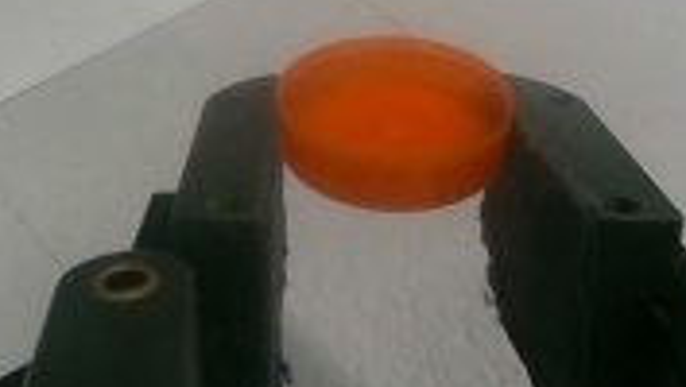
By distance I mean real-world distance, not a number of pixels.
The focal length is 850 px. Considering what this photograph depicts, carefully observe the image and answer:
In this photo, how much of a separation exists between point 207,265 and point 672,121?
0.145m

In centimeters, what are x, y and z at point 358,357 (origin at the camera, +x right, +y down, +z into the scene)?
(0.2, 2.7, 14.3)

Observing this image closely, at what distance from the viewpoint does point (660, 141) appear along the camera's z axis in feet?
0.594

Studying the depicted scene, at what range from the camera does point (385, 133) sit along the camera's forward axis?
82 millimetres

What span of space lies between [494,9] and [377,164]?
5.15 inches

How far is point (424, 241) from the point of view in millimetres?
158

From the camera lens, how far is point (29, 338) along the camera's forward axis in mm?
136

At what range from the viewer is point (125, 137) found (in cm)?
16.1

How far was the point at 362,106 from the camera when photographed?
0.085 meters

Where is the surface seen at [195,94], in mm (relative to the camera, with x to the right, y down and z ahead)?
(-30, -20, 170)

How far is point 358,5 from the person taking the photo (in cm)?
19.2

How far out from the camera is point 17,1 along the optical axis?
17.7 cm

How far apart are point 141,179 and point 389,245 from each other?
4.7cm

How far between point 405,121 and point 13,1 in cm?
12.6

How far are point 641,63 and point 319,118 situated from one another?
13.5 cm

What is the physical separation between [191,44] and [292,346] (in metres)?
0.071

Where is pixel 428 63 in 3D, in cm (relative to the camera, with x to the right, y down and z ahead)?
(0.9, -1.4, 9.1)

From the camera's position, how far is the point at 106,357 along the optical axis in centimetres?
5.9
